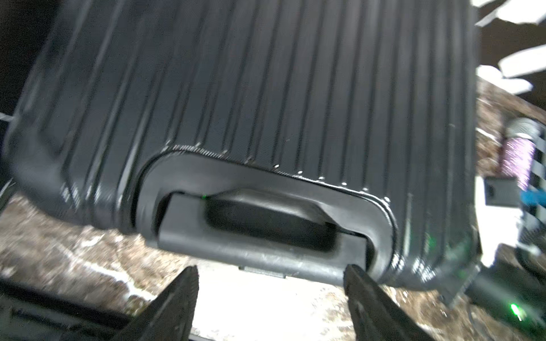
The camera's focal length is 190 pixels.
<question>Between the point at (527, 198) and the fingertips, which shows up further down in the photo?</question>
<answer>The fingertips.</answer>
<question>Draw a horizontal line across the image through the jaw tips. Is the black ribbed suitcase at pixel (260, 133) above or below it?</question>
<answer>Above.</answer>
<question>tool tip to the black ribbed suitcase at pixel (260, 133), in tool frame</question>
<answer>Left by 0.7 cm / up by 4.3 cm / forward by 8.0 cm.</answer>
